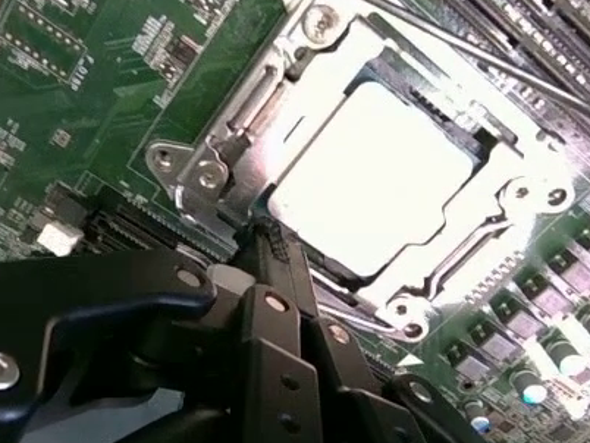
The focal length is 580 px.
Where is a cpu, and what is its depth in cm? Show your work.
Location: (370, 172)
Edges: (320, 252), (428, 118)
Apparent size = sqrt((428 - 320)**2 + (252 - 118)**2) = 172 px
Real size ~ 4.4 cm
Distance = focal length * real size / apparent size = 580 * 4.4 / 172 = 14.8 cm
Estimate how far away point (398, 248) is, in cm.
16.4
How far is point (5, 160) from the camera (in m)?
0.161
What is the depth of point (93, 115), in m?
0.154
